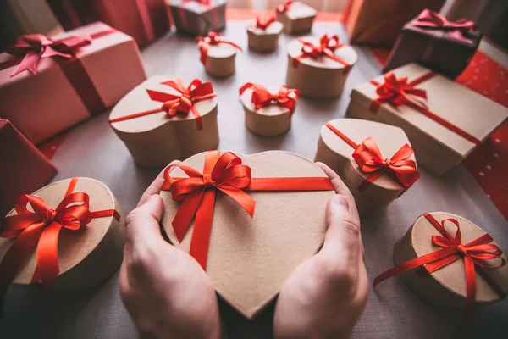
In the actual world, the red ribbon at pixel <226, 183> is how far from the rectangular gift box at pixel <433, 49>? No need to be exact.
48 cm

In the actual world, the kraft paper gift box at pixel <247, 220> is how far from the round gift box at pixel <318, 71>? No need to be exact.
36 cm

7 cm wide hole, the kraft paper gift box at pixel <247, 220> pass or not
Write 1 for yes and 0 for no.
0

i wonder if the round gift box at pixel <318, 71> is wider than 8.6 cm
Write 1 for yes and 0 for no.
1

